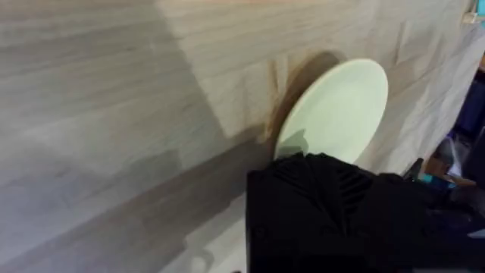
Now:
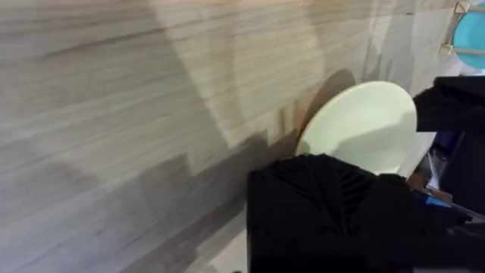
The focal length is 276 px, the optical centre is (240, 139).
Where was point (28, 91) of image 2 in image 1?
out of view
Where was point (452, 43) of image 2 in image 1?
[476, 11]
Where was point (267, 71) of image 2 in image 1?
[255, 16]
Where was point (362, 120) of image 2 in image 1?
[364, 76]
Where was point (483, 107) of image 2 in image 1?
out of view
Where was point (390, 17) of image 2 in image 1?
out of view
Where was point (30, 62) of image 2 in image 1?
out of view
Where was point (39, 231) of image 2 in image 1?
out of view
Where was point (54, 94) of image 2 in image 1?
out of view
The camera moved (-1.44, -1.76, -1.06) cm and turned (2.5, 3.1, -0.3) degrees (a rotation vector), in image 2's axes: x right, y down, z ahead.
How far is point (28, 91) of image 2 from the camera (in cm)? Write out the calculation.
Match in image 1: out of view, so can't triangulate
Depth by eye: about 7.5 cm
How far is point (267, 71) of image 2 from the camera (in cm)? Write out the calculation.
Match in image 1: (255, 16)
Lens distortion: small
With the camera's turn undone = (255, 16) rotated by (-2.5, -3.1, 0.3) degrees = (241, 30)
Disparity in y = 30 - 71 = -41 px
Pixels from centre = 30 - 139 = -109 px
Depth = (focal length * move down - pixels from centre * move ahead) / disparity = (276 * (-1.76) - (-109) * (-1.06)) / (-41) = (-485.76 - 115.54) / (-41) = -601.3 / (-41) = 14.7 cm
